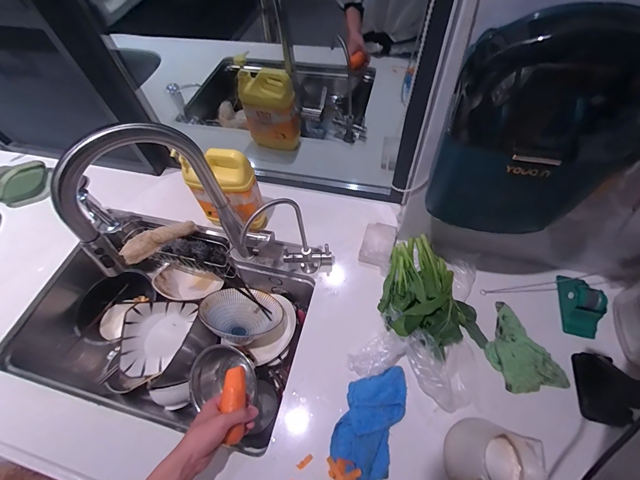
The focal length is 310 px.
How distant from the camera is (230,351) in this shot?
0.721 metres

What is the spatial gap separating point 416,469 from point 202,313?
52.1 cm

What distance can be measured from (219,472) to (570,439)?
601 millimetres

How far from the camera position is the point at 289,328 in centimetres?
78.5

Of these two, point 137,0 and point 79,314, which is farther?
point 137,0

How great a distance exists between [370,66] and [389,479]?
3.919 ft

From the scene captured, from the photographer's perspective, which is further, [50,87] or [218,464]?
[50,87]

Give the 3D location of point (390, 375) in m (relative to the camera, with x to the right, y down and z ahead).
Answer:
(0.131, 0.252, 0.567)

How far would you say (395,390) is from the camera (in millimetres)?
555

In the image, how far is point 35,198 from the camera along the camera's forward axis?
2.744 ft

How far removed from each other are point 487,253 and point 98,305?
3.239 feet

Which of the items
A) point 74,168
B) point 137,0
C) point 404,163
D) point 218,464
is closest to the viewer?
point 74,168

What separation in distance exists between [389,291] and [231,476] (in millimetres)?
428

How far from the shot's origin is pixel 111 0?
152.8 cm

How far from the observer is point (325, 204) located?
2.626ft

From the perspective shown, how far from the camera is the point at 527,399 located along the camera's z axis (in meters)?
0.551

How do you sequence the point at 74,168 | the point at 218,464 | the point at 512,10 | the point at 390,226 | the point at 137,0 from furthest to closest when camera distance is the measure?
the point at 137,0
the point at 390,226
the point at 218,464
the point at 74,168
the point at 512,10

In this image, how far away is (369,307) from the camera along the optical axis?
648mm

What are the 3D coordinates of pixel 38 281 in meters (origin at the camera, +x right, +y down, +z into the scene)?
(-0.744, 0.110, 0.806)

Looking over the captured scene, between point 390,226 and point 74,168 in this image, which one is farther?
point 390,226

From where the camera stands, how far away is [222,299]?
803mm

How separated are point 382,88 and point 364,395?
91.2 cm

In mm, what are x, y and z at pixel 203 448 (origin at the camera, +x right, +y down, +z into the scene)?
(-170, 305, 447)
